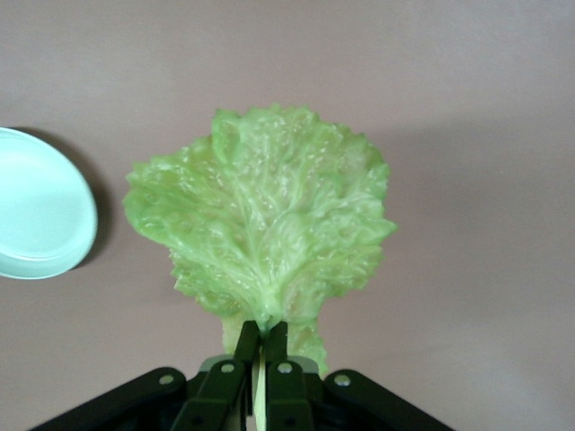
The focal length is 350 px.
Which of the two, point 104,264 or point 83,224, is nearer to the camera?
point 83,224

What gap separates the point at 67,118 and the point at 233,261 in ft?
1.277

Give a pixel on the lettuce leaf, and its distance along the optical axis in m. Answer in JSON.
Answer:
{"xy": [265, 224], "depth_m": 0.149}

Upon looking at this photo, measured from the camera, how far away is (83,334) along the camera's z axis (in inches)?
20.62

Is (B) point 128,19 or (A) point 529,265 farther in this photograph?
(A) point 529,265

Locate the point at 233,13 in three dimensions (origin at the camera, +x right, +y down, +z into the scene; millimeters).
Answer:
(-63, -228, 388)

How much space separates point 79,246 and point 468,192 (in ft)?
1.723

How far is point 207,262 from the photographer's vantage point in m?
0.149

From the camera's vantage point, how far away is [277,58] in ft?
1.329

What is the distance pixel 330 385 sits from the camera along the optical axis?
10.8 centimetres

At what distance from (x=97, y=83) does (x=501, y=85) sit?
489mm

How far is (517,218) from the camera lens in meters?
0.486

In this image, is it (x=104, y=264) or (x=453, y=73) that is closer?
(x=453, y=73)

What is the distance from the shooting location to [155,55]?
399 millimetres

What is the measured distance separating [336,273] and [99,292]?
458mm

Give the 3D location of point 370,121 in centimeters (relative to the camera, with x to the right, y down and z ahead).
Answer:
(10.1, -11.9, 43.4)

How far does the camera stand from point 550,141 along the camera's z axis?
451 mm

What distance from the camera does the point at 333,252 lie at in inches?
6.19
